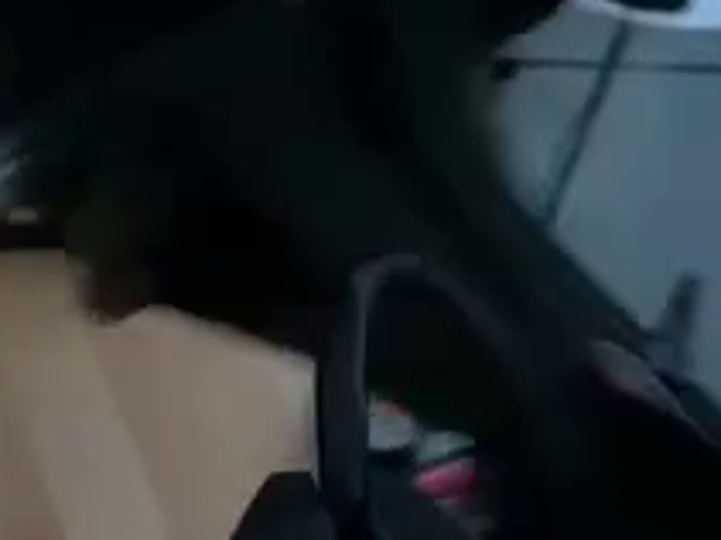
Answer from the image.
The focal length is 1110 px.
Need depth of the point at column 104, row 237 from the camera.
15.5 centimeters
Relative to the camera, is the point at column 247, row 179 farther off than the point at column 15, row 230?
no
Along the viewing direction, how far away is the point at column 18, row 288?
58.4 centimeters
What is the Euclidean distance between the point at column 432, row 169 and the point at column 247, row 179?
2.7 centimeters
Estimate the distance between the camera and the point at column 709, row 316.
248.8 centimeters
